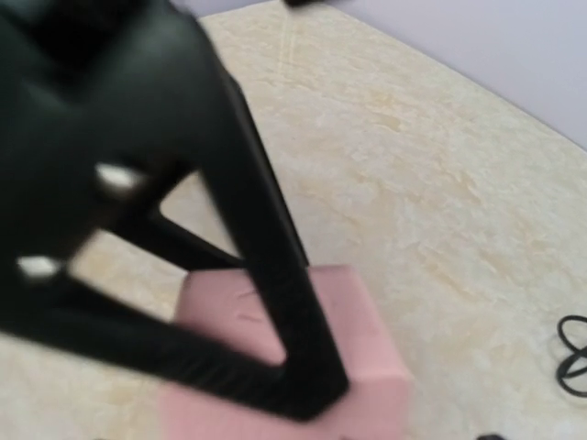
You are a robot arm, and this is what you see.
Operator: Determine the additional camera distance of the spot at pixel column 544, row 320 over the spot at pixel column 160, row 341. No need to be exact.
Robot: 0.26 meters.
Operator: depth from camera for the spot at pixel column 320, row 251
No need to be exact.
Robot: 0.37 meters.
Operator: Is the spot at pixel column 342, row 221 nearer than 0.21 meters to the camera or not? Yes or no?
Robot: No.
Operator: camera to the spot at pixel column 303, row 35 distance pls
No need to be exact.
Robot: 0.64 meters.
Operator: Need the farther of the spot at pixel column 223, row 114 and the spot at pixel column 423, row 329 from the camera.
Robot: The spot at pixel column 423, row 329.
